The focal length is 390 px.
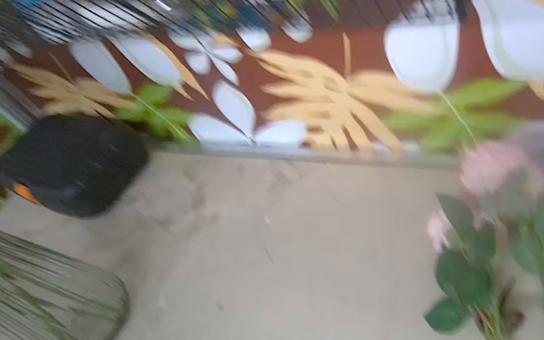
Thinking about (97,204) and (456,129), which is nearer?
(456,129)

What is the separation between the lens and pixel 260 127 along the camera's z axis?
63.5cm

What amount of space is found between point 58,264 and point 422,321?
389 millimetres

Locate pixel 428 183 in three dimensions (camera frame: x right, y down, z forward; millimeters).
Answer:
(200, 17, 465)

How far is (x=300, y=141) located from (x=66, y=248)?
37.6cm

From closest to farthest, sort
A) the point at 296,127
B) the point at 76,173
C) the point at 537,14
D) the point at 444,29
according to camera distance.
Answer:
the point at 537,14 < the point at 444,29 < the point at 296,127 < the point at 76,173

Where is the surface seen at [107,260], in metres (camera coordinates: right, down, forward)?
(-0.220, 0.117, 0.615)

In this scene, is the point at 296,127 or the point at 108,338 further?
the point at 296,127

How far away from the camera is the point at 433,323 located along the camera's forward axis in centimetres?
37.1

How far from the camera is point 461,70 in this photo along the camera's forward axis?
0.399 m

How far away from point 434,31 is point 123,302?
48.3 centimetres

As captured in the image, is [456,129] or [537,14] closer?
[537,14]

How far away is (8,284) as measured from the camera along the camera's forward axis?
0.442m

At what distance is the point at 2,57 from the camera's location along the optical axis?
76.8 centimetres

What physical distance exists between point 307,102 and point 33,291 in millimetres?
360

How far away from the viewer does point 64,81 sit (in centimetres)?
75.6

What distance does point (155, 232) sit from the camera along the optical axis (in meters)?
0.610

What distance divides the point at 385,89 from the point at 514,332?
28.5 cm

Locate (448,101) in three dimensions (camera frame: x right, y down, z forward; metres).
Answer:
(0.215, -0.078, 0.438)

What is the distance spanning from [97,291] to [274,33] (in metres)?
0.350

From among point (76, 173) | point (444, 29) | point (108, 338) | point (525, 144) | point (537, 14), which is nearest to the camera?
point (537, 14)

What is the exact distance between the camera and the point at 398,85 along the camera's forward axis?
45.3 cm

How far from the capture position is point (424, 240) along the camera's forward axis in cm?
42.6
